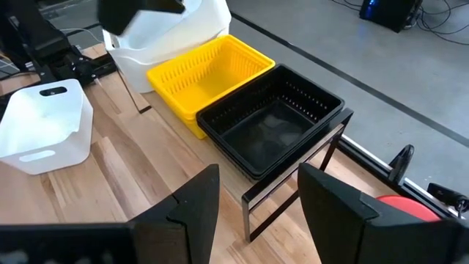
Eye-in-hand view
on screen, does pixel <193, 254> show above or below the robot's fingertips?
below

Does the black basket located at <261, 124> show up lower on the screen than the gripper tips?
no

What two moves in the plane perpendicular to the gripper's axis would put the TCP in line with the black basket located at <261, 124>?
right 1.9 centimeters, down 5.1 centimeters

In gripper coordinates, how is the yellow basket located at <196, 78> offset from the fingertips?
left 8.3 centimeters, up 0.5 centimeters, forward 29.9 centimeters

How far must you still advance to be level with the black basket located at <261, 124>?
22.6 centimeters

